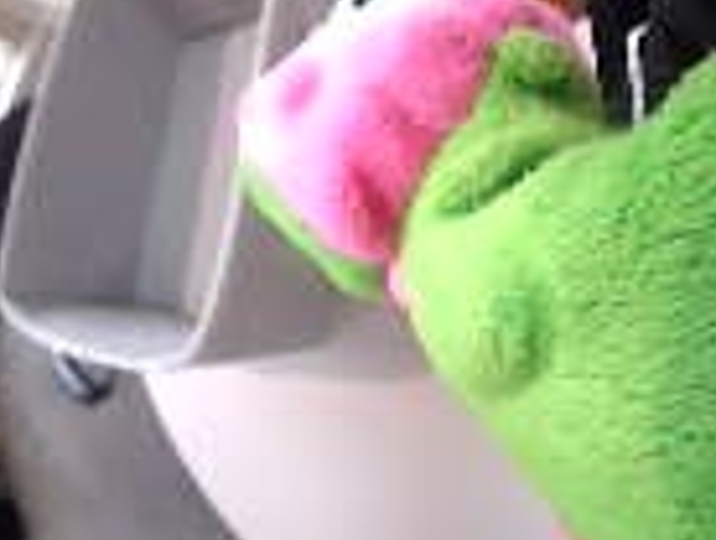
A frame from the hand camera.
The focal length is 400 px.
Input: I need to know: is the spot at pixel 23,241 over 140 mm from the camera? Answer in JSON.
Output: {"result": true}
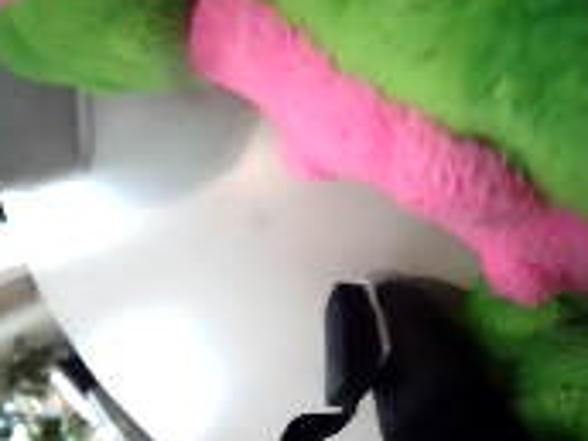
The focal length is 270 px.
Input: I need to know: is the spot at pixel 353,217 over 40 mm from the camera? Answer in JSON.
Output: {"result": true}
